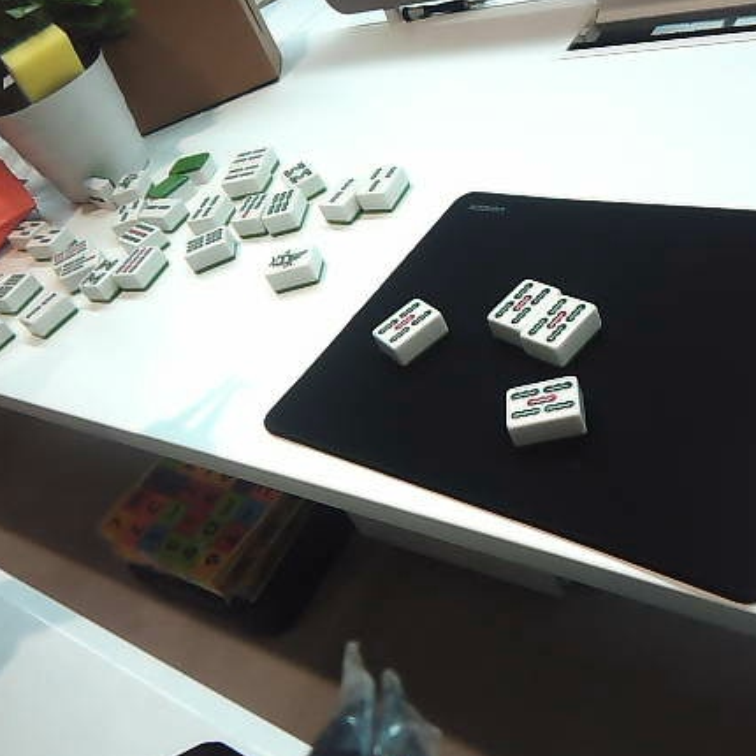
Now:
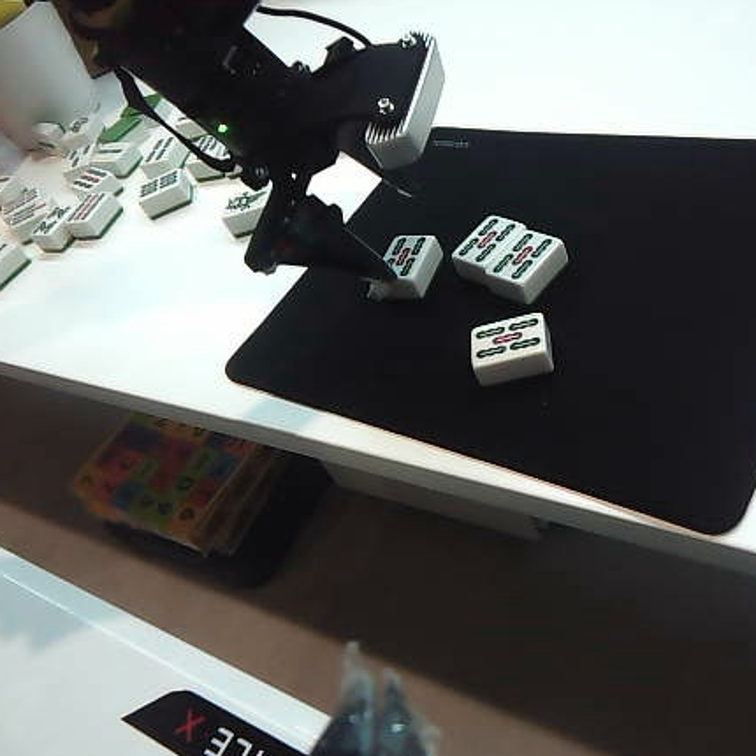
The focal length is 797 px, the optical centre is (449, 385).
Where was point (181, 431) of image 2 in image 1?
[209, 477]
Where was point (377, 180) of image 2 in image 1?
[417, 237]
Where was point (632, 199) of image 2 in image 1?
[663, 267]
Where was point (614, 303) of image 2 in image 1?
[645, 368]
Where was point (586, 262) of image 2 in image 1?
[617, 328]
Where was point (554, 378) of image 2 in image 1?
[588, 442]
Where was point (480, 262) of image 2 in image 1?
[515, 325]
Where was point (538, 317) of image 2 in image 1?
[572, 380]
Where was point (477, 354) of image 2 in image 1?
[511, 415]
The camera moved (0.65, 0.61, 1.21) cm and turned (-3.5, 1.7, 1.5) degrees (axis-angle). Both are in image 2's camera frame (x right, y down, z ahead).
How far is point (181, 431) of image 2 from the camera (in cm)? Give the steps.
Match in image 1: (209, 477)
Lens distortion: small
With the camera's turn undone = (209, 477) rotated by (3.5, -1.7, -1.5) degrees = (186, 435)
Disparity in x = 186 - 181 = 5 px, too small to triangulate
Depth by eye ~ 140.0 cm
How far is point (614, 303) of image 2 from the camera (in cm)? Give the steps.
Match in image 1: (645, 368)
Lens distortion: small
With the camera's turn undone = (645, 368) rotated by (3.5, -1.7, -1.5) degrees = (620, 315)
Disparity in y = 315 - 303 = 12 px
Pixels from centre = 315 - 385 = -70 px
Depth = (focal length * move down - pixels from centre * move ahead) / disparity = (797 * 0.61 - (-70) * 1.21) / 12 = (486.17 - (-84.7)) / 12 = 570.87 / 12 = 47.6 cm
